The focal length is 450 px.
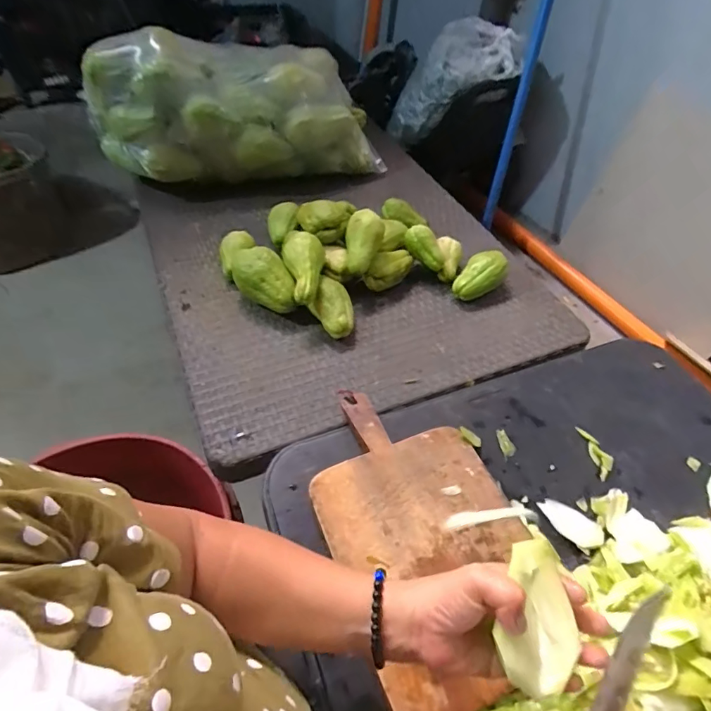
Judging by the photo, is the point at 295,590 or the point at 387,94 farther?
the point at 387,94

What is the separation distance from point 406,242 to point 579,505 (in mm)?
563

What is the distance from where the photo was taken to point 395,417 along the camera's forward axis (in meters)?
0.698

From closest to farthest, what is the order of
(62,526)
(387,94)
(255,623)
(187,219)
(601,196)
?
(62,526) → (255,623) → (187,219) → (601,196) → (387,94)

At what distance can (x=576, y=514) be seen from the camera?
607 mm

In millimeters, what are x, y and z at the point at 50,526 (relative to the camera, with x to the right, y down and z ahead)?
(-139, 78, 205)

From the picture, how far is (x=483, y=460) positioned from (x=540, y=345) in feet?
1.002

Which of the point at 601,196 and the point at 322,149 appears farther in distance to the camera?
the point at 601,196

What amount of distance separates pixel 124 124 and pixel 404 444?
93.8cm

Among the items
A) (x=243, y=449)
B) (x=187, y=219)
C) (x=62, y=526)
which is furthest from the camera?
(x=187, y=219)

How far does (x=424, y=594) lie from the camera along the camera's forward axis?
32.9 centimetres

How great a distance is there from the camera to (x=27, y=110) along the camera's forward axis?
186.4 centimetres

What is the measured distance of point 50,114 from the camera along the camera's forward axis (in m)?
1.862

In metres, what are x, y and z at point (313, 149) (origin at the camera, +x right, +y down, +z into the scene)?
(-0.104, -0.510, 1.114)

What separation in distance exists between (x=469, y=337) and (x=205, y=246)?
0.576 meters

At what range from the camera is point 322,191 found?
3.831ft

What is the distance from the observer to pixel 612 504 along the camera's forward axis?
2.009 ft

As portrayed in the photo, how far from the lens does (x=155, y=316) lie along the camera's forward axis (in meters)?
1.791

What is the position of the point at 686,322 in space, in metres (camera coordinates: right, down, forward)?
(1.035, -0.102, 1.404)

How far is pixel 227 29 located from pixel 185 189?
3.654 ft

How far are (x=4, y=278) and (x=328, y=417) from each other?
178.6 cm

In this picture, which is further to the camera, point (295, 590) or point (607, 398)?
point (607, 398)

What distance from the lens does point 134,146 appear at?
3.229 feet
